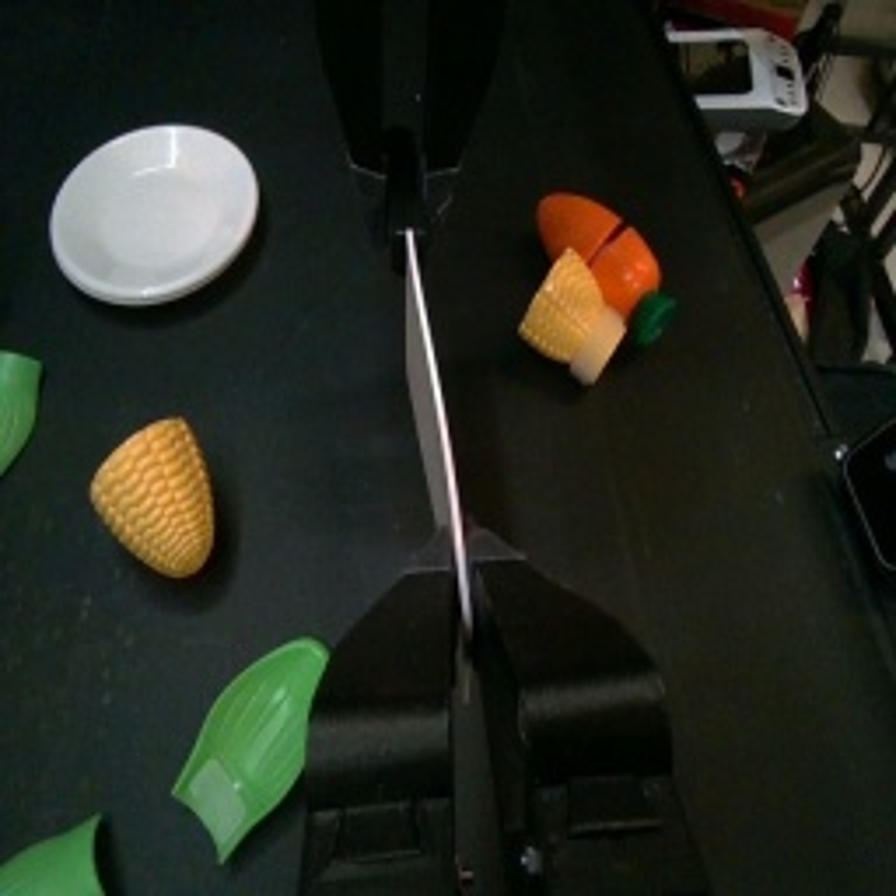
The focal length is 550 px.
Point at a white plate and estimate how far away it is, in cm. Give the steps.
Location: (152, 215)
Edge pixels: (54, 215), (253, 215)
Size in pixels = 253 − 54 = 199 px
Physical size ≈ 10.4 cm
Distance = focal length × physical size / size in pixels = 550 × 10.4 / 199 = 28.7 cm
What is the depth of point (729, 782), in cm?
21.2
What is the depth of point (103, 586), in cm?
22.7
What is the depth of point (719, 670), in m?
0.229
